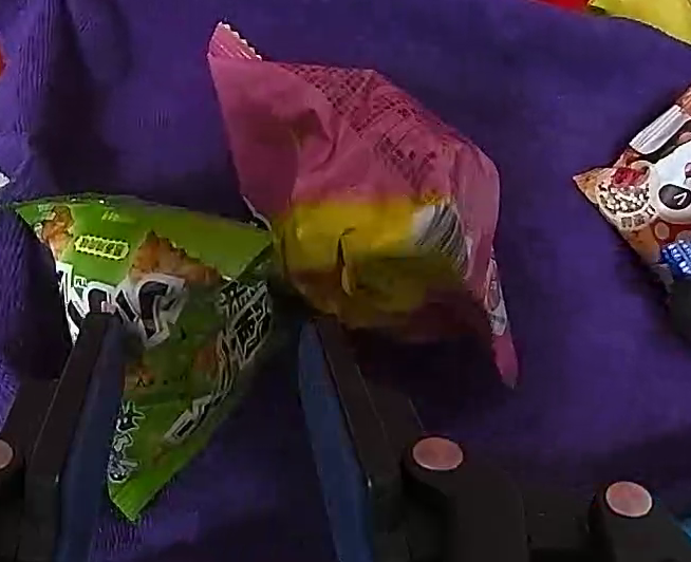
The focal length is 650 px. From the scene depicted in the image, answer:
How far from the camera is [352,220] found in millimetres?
141

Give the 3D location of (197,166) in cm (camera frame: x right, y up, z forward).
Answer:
(-4.7, 3.6, 20.1)

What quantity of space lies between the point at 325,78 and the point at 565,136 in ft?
0.497

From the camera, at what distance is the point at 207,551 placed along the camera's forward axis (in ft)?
0.514

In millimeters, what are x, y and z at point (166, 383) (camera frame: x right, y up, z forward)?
(-35, -21, 125)

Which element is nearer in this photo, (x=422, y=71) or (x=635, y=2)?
(x=422, y=71)

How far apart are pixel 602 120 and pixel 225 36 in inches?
7.65

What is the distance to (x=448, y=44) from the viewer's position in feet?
0.819

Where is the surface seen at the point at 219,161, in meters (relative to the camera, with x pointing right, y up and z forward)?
(-0.041, 0.039, 0.204)

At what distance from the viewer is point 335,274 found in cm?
14.8

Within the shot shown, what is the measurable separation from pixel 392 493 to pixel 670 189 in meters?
0.227

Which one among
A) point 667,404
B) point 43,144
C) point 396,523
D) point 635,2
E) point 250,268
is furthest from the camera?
point 635,2

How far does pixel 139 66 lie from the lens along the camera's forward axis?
0.201 m

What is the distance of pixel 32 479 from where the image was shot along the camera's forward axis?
6.8cm

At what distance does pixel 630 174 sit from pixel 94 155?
210 mm

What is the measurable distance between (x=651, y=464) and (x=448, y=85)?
0.173 meters

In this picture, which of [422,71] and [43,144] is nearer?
[43,144]

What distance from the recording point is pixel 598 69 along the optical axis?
28.0 centimetres

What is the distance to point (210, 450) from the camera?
0.171m

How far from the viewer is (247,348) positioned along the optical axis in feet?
0.473

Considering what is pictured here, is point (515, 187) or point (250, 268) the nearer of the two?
point (250, 268)

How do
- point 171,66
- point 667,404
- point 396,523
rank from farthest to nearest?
point 667,404 > point 171,66 > point 396,523

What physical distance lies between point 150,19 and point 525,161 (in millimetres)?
157
